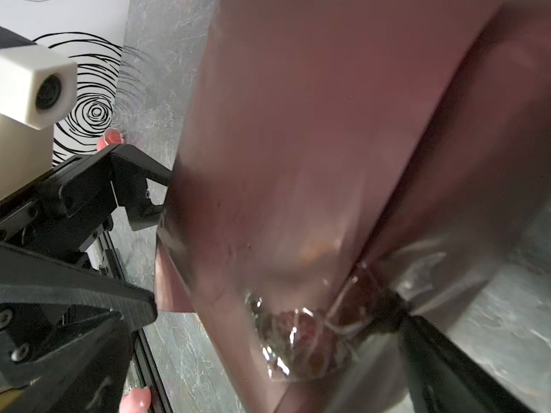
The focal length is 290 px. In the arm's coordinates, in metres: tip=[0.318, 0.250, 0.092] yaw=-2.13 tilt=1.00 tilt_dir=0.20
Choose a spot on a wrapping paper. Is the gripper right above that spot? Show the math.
Wrapping paper: pixel (429, 50)
Spot straight below the gripper: (265, 331)
Offset right in the picture ≈ 0.057 m
Offset up in the picture ≈ 0.067 m
Picture right, in the arm's axes = (cos(yaw), sin(yaw)) = (cos(-2.13), sin(-2.13)) = (-0.531, -0.848)
Picture up, in the arm's axes = (-sin(yaw), cos(yaw)) = (0.848, -0.531)
Move = offset right * picture right + offset up * picture up = 0.057 * (-0.531, -0.848) + 0.067 * (0.848, -0.531) = (0.027, -0.084) m
New position = tip + move = (0.318, 0.250) + (0.027, -0.084) = (0.345, 0.166) m
Length of the move = sqrt(0.027^2 + (-0.084)^2) = 0.088 m
Lined up (within 0.02 m)? 0.088 >= 0.02, so no
